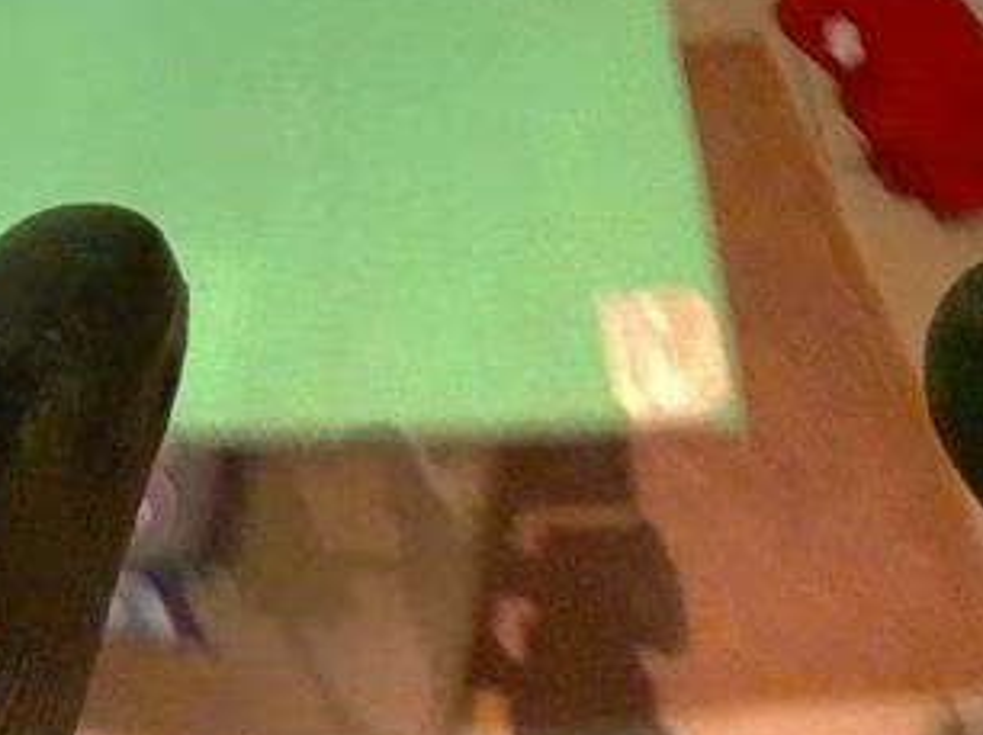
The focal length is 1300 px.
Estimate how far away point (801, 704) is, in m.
0.764
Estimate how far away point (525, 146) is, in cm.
30.2
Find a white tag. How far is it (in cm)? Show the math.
Pixel: (660, 338)
Edges: (605, 365), (723, 348)
Span in the image = √((723 − 605)² + (365 − 348)²) = 119 px
Real span ≈ 2.5 cm
Depth = focal length × real span / span in the image = 1300 × 2.5 / 119 = 27.3 cm
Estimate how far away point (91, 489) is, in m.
0.081
